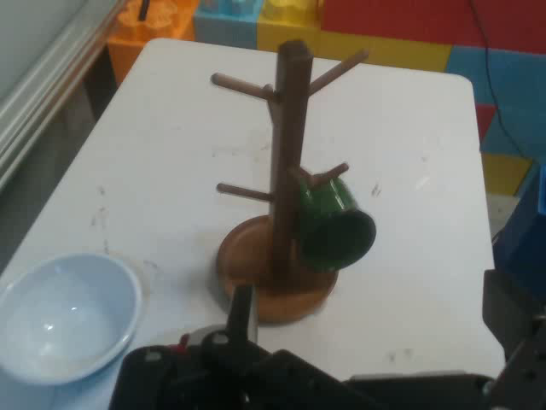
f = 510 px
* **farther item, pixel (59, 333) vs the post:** pixel (59, 333)
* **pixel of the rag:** not in this picture
